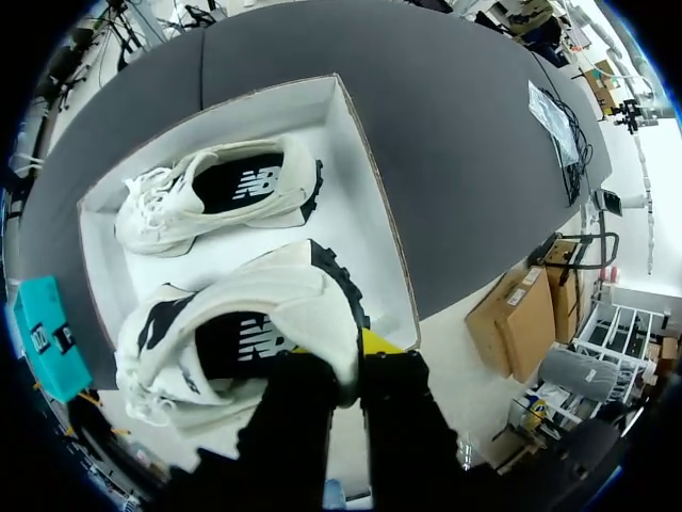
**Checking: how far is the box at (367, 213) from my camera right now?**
It's about 23.8 cm away.

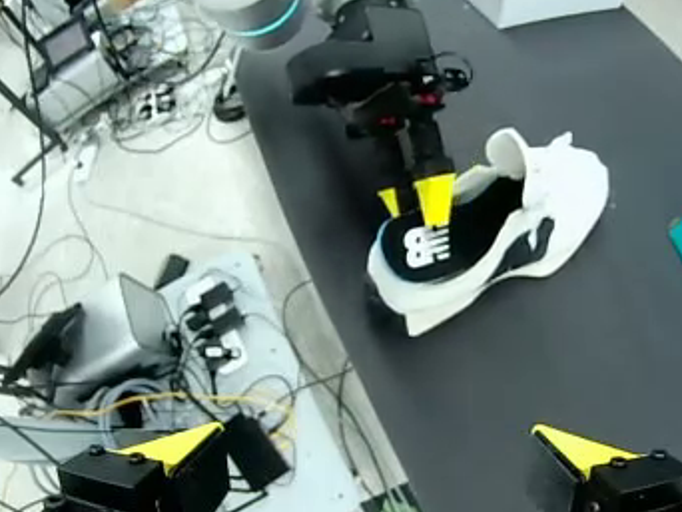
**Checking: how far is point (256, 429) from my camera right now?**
It's about 101.2 cm away.

